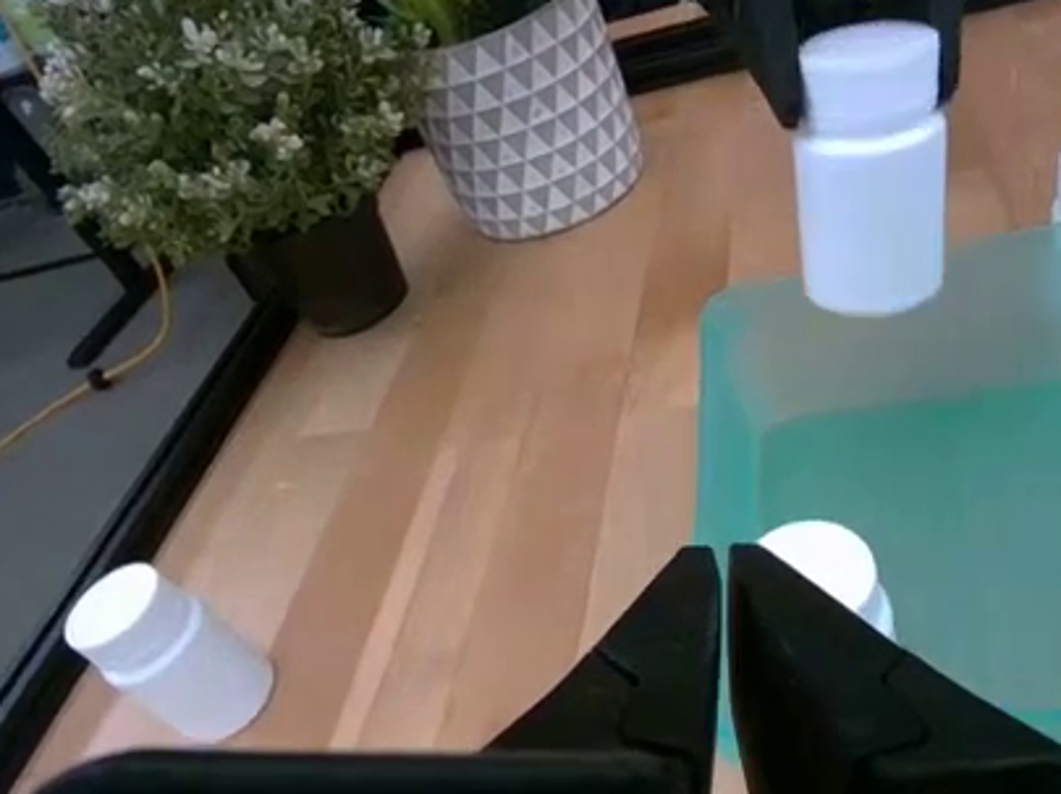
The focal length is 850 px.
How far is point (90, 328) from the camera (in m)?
3.046
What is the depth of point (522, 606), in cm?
33.5
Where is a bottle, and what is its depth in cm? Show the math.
Pixel: (871, 145)
Opposite edges: (871, 22), (871, 315)
Span in pixels = 315 − 22 = 293 px
Actual span ≈ 7.9 cm
Depth = focal length × actual span ÷ span in pixels = 850 × 7.9 ÷ 293 = 22.9 cm
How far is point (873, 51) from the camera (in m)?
0.215
